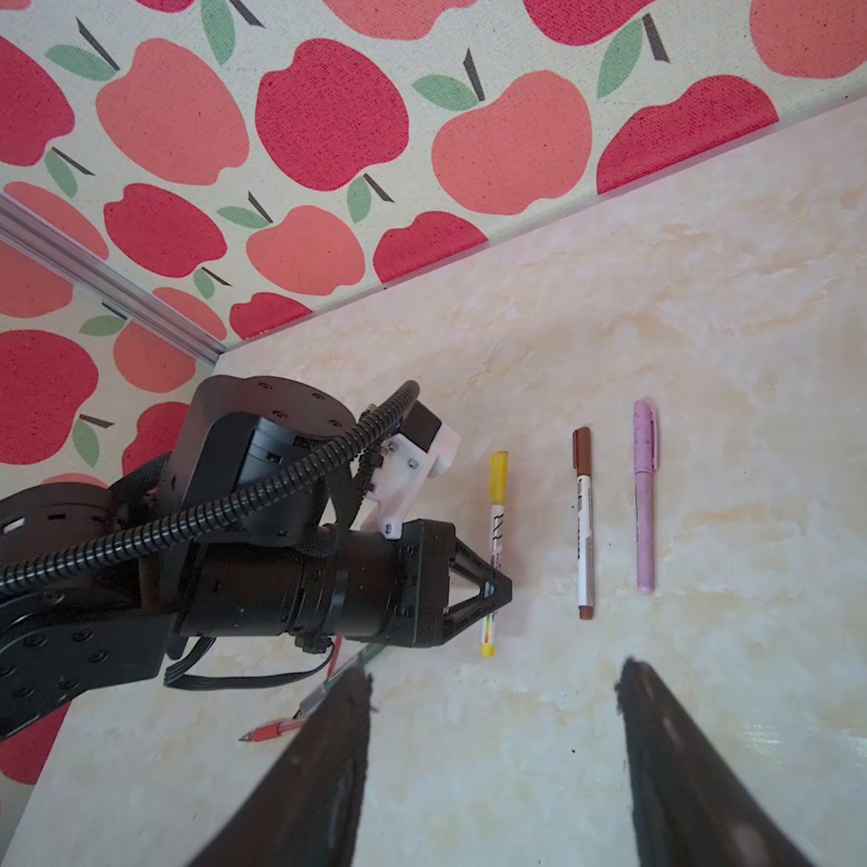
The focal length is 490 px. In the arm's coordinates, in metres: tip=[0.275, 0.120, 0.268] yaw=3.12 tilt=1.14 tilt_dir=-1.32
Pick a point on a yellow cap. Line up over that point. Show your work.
Yellow cap: pixel (498, 459)
Going straight down, the gripper lands at: (712, 740)
Error right in the picture ≈ -0.129 m
Error up in the picture ≈ 0.202 m
Picture right, in the arm's axes = (cos(yaw), sin(yaw)) = (cos(3.12), sin(3.12)) = (-1.000, 0.022)
Picture up, in the arm's axes = (-sin(yaw), cos(yaw)) = (-0.022, -1.000)
Move = error right · picture right + error up · picture up = -0.129 · (-1.000, 0.022) + 0.202 · (-0.022, -1.000) = (0.125, -0.205) m
New position = tip + move = (0.275, 0.120) + (0.125, -0.205) = (0.400, -0.085) m
Length of the move = √(0.125² + (-0.205)²) = 0.240 m
Lined up before the move (within 0.02 m)? 0.240 ≥ 0.02, so no
